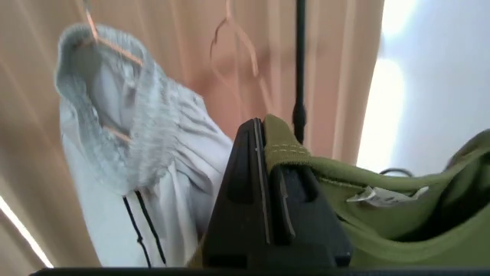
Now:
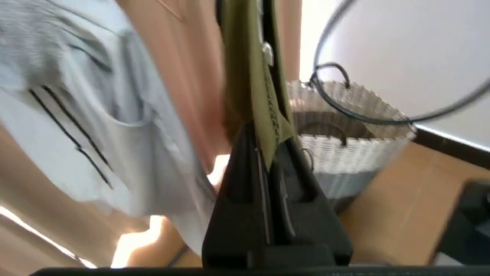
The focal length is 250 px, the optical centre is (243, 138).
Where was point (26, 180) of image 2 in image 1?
[76, 238]
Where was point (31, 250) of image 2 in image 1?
out of view
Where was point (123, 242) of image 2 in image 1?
out of view
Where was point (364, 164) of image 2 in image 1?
out of view
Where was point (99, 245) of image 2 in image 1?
out of view
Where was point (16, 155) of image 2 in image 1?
[77, 213]
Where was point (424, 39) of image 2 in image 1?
out of view
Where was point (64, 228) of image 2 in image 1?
out of view
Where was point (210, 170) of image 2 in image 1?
hidden
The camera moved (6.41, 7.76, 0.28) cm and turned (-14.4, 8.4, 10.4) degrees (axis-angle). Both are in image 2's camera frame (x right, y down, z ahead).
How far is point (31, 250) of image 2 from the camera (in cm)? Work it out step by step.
Same point in image 1: out of view, so can't triangulate
Estimated depth ≈ 70.5 cm
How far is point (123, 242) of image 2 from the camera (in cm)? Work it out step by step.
Same point in image 1: out of view, so can't triangulate
Estimated depth ≈ 97.8 cm
